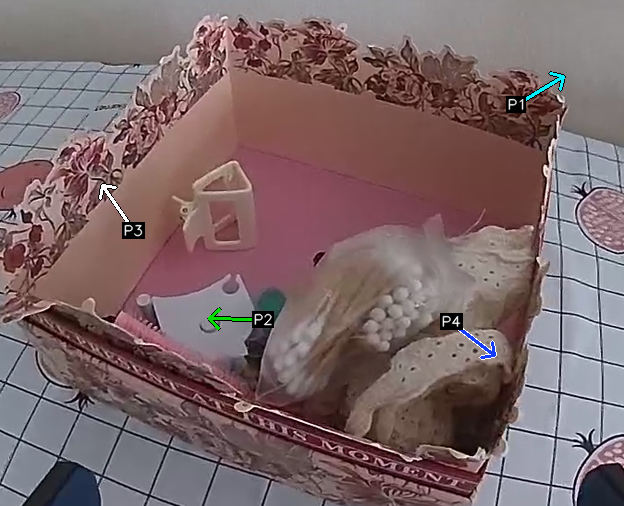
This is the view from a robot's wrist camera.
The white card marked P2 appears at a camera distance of 0.353 metres.
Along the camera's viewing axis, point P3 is 0.330 metres out.
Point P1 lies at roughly 0.577 metres from the camera.
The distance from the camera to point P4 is 0.230 metres.
